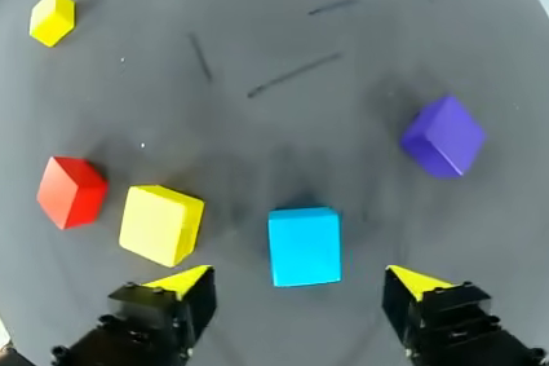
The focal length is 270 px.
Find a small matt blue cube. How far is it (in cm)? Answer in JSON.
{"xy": [305, 234], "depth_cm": 10.9}
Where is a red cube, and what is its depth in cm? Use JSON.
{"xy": [78, 202], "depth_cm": 10.5}
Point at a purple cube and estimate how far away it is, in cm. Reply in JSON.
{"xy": [443, 137], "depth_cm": 11.9}
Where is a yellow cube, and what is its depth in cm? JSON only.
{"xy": [162, 217], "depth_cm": 10.4}
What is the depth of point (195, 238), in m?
0.135
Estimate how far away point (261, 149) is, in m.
0.140
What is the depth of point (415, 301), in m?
0.074
